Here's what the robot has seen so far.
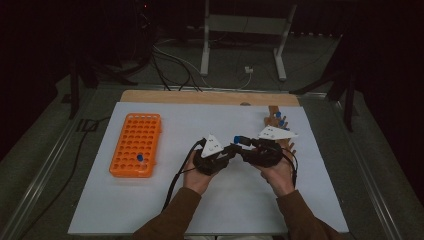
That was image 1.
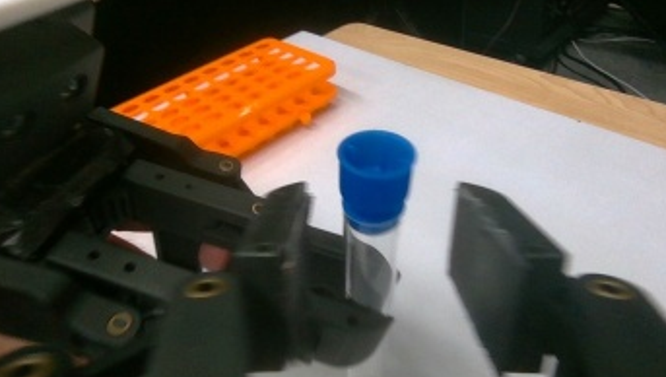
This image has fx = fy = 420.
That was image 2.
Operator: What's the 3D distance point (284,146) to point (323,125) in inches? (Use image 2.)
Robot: roughly 1.8 inches
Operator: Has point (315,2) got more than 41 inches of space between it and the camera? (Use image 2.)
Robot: yes
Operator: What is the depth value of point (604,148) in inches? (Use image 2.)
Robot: roughly 13.0 inches
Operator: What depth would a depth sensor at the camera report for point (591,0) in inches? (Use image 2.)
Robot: roughly 66.2 inches
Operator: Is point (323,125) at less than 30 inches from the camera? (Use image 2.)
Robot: yes
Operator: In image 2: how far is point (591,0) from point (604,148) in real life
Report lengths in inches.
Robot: roughly 68.5 inches
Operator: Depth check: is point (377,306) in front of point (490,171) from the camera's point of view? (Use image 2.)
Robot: yes
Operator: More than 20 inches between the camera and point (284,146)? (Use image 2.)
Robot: no
